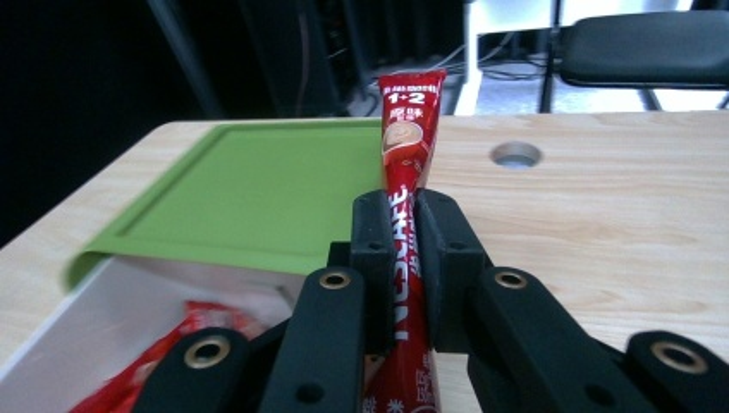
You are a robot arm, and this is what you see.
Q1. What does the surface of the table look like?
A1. It has a light wood-grain pattern.

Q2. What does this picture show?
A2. A black gripper holds a red Nescafé stick packet above a light wooden table, beside a white container with more red packaging in it and a flat green tray or lid.

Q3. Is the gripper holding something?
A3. Yes, it is.

Q4. Along the viewing direction, how far away is the spot at (609, 85)? Report lengths in cm. No need to be exact. Just the number.
A4. 82

Q5. How far does the point near (410, 147) lie from the point of view of this shot? Report lengths in cm. No need to be exact. Just the number.
A5. 12

Q6. What's the front-to-back distance from the spot at (571, 283) to the spot at (480, 152), relative to the camera? Report lengths in cm. No need to be exact. Just the number.
A6. 14

